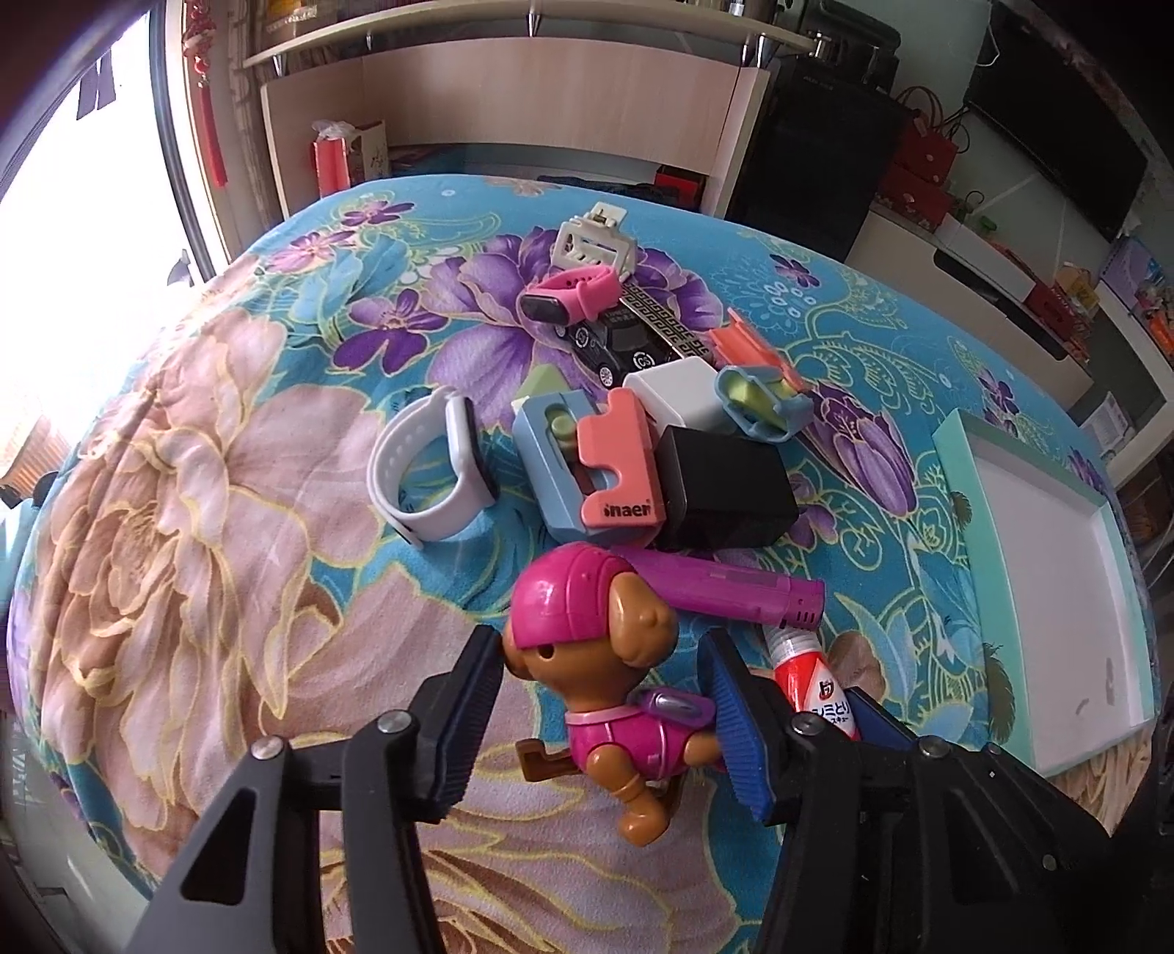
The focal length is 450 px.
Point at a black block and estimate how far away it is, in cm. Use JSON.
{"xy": [727, 488], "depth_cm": 16.2}
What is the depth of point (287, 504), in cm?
16.0
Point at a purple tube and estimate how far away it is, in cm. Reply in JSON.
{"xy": [690, 584], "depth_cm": 15.0}
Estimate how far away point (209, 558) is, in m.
0.142
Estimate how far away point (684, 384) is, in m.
0.195
